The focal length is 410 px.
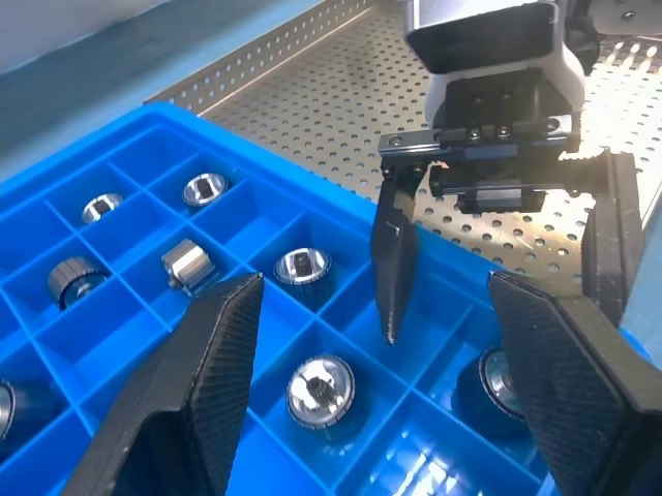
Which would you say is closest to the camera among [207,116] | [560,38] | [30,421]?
[560,38]

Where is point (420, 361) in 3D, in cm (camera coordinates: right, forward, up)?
(4.6, 20.7, -5.6)

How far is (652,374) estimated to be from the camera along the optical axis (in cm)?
6.1

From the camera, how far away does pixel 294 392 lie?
0.614 ft

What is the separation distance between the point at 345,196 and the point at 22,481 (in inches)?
7.95

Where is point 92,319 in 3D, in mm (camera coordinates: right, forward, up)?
(-138, 232, -40)

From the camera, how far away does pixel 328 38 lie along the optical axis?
0.51 meters

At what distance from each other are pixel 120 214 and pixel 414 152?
212 millimetres

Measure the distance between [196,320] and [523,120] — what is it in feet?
0.43

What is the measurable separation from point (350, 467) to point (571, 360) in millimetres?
115

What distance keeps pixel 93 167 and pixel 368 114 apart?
0.787ft

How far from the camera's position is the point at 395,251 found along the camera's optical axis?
16.7 cm

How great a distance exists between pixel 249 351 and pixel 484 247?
0.690 ft

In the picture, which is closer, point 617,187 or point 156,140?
point 617,187

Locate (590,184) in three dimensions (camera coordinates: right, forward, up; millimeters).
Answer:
(98, 152, 26)

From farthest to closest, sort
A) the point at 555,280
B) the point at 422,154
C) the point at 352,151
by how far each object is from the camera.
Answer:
the point at 352,151
the point at 555,280
the point at 422,154

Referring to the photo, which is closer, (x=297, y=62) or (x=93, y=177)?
(x=93, y=177)

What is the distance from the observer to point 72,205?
0.966 ft

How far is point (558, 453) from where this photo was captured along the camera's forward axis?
0.07 m

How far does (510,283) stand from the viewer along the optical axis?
93 mm

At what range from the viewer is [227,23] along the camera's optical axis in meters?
0.57

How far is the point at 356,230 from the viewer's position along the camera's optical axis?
221 mm

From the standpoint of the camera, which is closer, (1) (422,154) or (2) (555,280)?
(1) (422,154)
